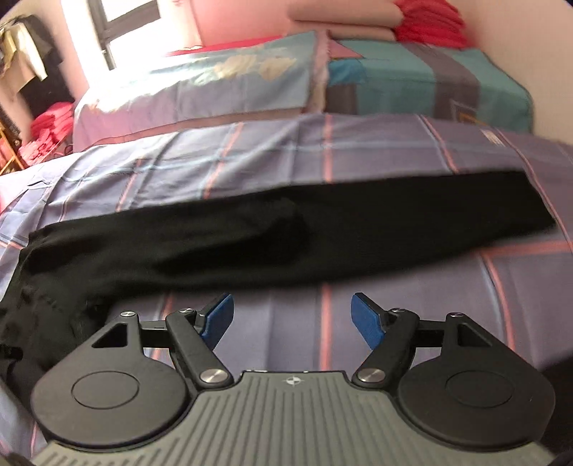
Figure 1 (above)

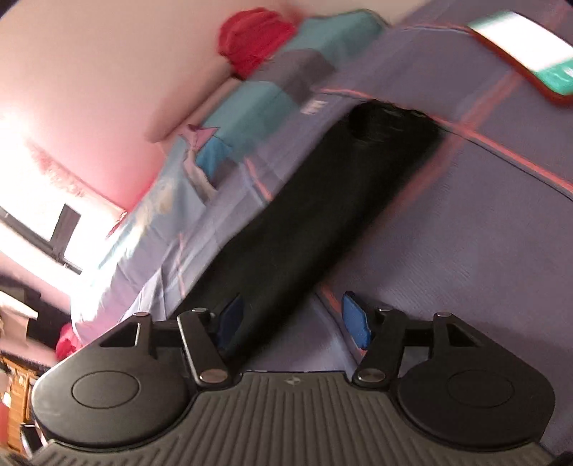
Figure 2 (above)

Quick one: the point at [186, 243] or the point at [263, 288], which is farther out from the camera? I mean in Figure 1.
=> the point at [186, 243]
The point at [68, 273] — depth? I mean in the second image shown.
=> around 64.4 inches
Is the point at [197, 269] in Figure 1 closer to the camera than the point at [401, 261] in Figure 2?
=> no
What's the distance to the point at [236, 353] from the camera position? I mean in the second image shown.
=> around 6.4 inches
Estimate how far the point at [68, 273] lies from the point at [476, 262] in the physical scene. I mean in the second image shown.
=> around 98.4 inches
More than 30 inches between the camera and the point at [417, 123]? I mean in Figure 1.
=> no
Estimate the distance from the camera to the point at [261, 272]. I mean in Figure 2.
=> around 6.5 inches
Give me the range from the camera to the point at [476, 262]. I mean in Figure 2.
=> around 3.8 inches
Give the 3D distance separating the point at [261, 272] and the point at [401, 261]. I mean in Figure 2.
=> around 3.3 inches
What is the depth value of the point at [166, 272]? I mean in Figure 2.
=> around 13.5 inches
